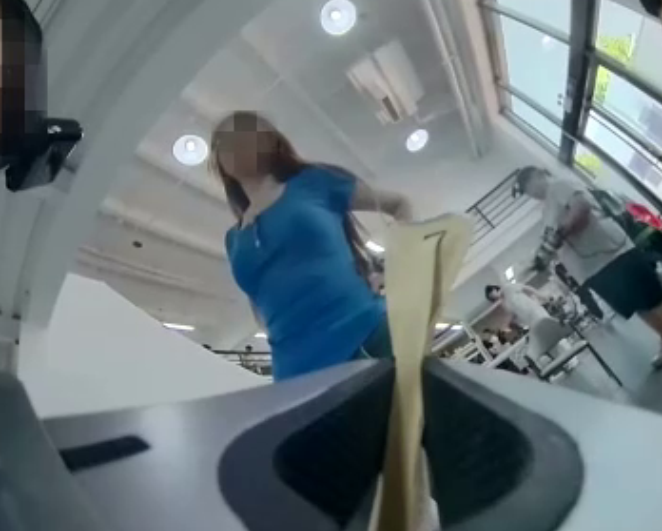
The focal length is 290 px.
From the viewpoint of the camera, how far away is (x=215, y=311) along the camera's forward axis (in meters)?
9.05

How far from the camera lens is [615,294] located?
119.0cm

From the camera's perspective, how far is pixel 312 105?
206.18 inches

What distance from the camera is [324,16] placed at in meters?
3.11

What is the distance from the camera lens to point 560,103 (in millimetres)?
2938

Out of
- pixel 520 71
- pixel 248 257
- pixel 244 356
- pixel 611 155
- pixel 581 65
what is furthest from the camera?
pixel 244 356

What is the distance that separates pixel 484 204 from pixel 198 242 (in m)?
7.02

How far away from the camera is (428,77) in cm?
486.2

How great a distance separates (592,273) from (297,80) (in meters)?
5.24

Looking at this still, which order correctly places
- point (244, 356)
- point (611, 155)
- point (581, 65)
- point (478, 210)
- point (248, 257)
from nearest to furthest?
point (248, 257)
point (581, 65)
point (611, 155)
point (478, 210)
point (244, 356)

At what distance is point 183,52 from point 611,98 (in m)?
4.24

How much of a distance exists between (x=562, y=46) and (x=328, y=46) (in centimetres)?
372.0

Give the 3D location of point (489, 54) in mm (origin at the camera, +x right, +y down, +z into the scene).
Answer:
(2605, -3715, 3613)

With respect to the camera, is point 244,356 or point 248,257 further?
point 244,356

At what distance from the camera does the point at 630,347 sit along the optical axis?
170.9cm

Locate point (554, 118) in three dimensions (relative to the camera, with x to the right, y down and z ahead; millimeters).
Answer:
(3555, -2363, 3296)

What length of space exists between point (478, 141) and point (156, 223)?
7677mm

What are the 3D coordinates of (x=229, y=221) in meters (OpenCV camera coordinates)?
(-2.542, -1.024, 7.191)

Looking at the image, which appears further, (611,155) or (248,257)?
(611,155)

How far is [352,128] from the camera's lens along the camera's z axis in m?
5.80

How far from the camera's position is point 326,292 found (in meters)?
0.56

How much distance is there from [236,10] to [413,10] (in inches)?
176.01

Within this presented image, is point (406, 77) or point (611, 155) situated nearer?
point (611, 155)
